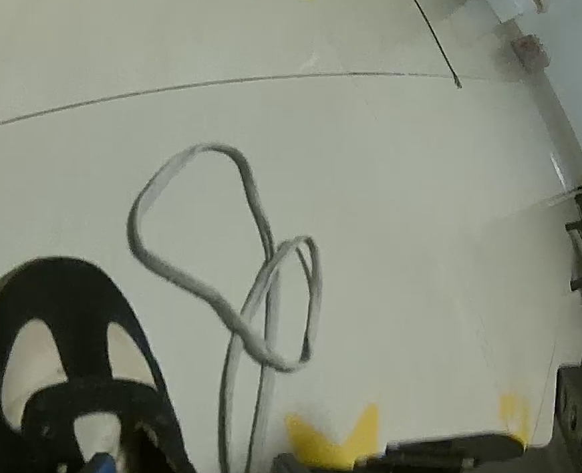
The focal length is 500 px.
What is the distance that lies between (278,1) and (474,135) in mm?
611

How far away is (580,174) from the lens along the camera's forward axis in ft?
9.315

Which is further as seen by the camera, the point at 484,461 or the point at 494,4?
the point at 494,4

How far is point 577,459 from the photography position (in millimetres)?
190

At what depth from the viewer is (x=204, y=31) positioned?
432 millimetres

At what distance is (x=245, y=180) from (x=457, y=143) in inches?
24.50

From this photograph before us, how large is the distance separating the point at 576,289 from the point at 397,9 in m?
1.111

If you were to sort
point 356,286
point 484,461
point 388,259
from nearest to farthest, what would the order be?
point 484,461 → point 356,286 → point 388,259

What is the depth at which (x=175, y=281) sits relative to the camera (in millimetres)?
297

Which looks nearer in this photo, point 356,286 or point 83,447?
point 83,447

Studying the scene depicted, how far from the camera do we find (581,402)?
198 millimetres

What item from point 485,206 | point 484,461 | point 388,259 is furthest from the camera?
point 485,206

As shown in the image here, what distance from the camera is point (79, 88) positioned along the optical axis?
0.302 m

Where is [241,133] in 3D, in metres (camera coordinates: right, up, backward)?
(-0.038, 0.085, -0.405)

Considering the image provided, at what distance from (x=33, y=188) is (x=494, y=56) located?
6.919ft

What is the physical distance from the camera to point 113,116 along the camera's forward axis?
1.027 feet

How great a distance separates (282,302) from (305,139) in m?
0.183

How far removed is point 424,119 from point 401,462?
0.653 metres

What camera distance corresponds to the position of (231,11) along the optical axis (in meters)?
0.482

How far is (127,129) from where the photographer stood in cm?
31.8

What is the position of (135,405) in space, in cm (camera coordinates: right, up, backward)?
(-6.3, -6.9, -18.9)

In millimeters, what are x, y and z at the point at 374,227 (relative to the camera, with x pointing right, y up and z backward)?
(86, 11, -511)

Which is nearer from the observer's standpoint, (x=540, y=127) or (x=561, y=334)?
(x=561, y=334)
